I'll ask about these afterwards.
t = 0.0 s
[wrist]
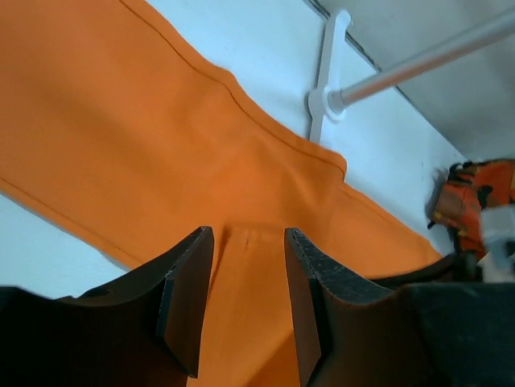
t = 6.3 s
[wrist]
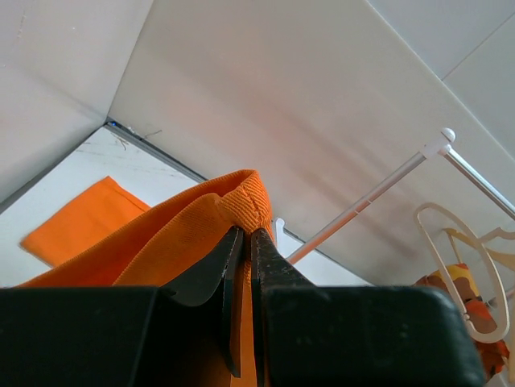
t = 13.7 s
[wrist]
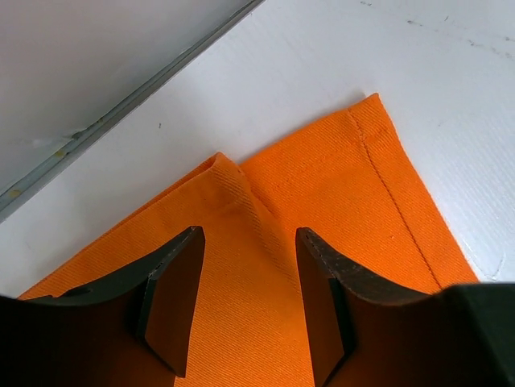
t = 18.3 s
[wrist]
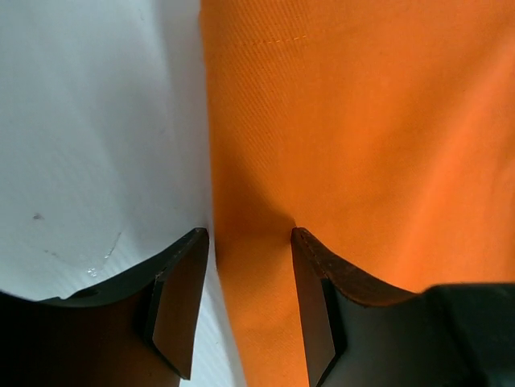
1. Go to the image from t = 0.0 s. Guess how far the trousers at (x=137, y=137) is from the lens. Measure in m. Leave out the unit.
0.294
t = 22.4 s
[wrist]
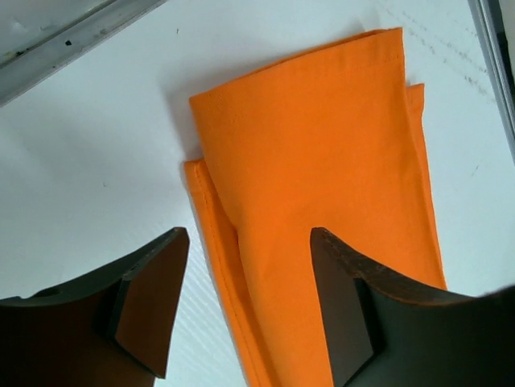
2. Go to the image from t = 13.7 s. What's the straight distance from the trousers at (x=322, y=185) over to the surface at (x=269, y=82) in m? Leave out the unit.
0.065
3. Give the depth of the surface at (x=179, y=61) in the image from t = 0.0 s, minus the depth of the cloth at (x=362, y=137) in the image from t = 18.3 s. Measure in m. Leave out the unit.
0.185
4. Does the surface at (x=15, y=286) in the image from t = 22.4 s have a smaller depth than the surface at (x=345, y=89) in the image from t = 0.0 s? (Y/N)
Y
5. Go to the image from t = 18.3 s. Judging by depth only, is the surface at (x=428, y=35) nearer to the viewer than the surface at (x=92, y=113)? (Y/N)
N
